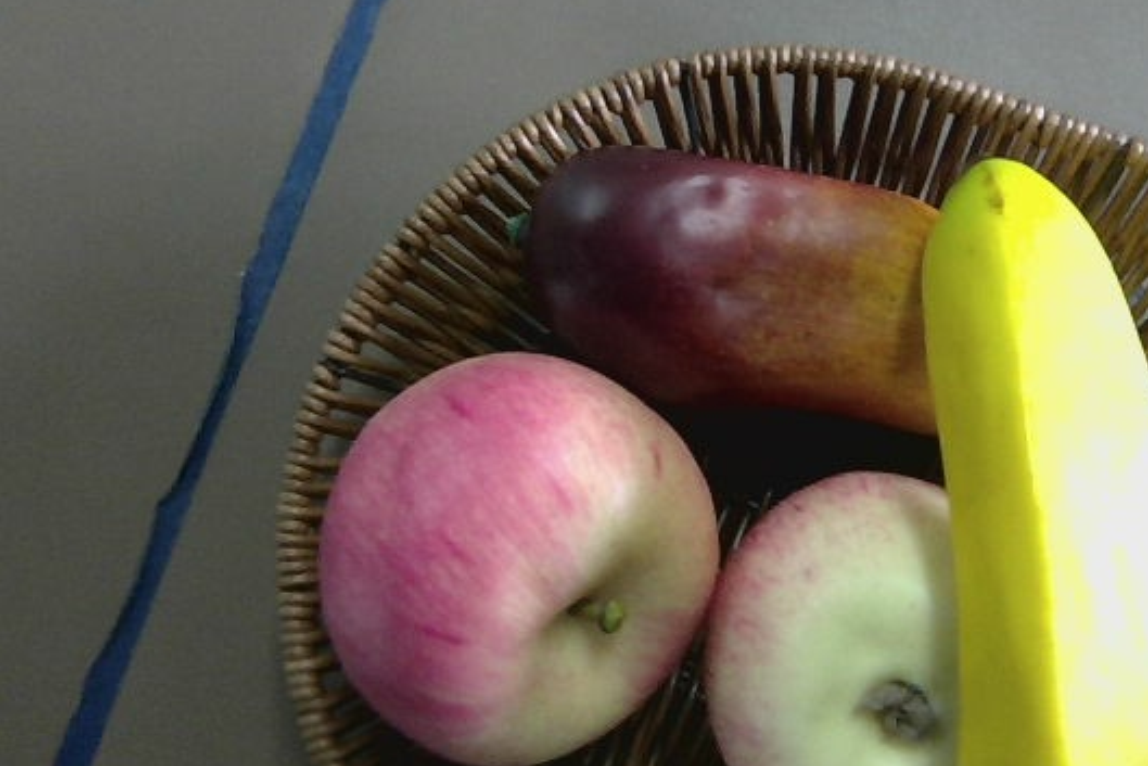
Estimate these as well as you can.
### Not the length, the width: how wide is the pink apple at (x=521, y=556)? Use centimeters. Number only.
8

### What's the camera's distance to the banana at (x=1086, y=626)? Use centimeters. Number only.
16

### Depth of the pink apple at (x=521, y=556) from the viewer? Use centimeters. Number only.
19

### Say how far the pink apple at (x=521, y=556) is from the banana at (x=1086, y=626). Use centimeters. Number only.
10

